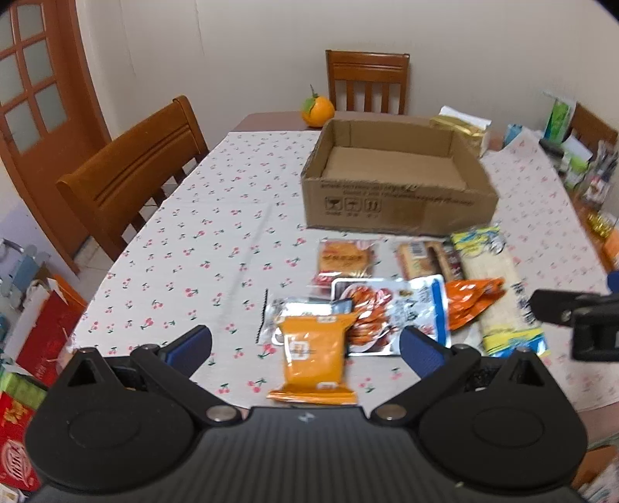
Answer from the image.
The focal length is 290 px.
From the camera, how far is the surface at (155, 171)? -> From the lens, the surface at (155, 171) is about 53.1 cm away.
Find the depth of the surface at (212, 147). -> From the look of it, the surface at (212, 147) is 158.8 cm from the camera.
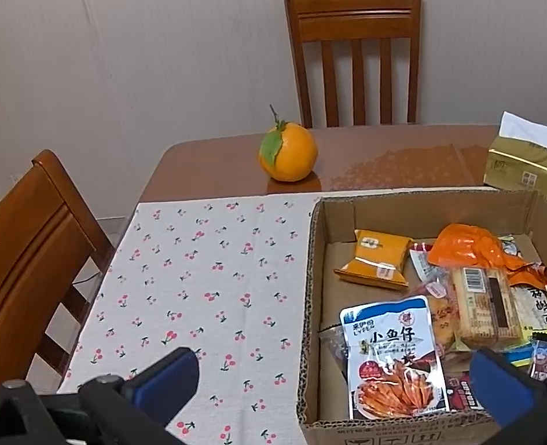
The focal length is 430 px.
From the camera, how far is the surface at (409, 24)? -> From the lens, the surface at (409, 24) is about 107.4 cm away.
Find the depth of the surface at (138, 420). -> From the look of it, the surface at (138, 420) is 7.7 cm from the camera.
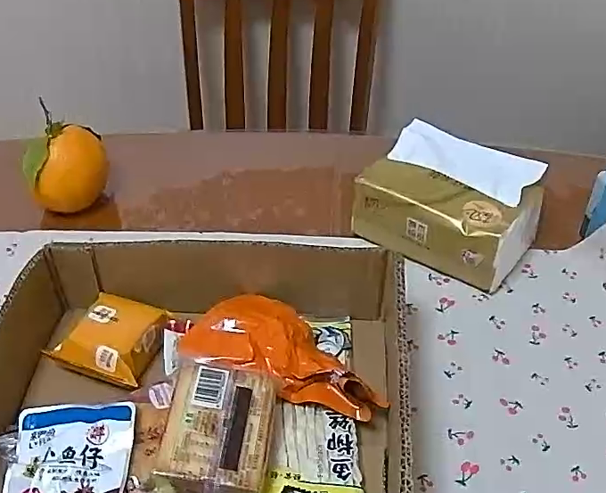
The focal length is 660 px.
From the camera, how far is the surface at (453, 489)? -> From the lens, the surface at (453, 489) is about 37.0 cm away.
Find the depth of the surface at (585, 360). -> From the look of it, the surface at (585, 360) is 45.0 cm from the camera.
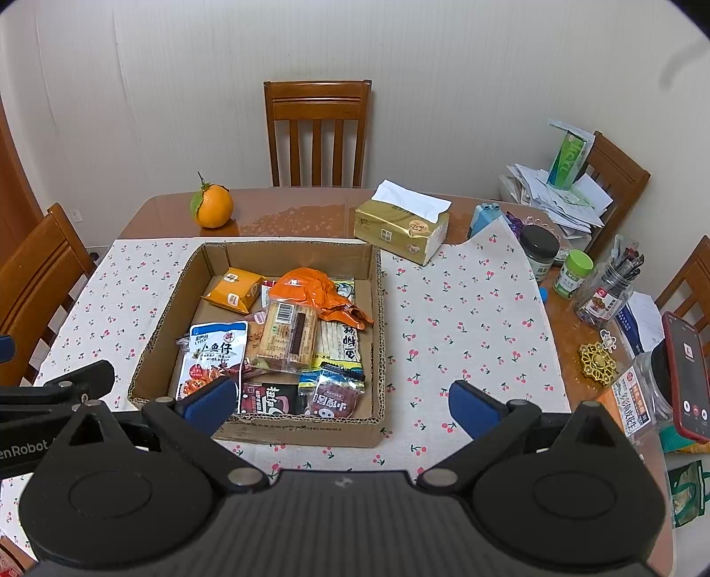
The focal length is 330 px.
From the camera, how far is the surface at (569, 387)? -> From the lens, the surface at (569, 387) is about 36.5 cm away.
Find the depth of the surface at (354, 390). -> From the look of it, the surface at (354, 390) is 32.9 cm from the camera.
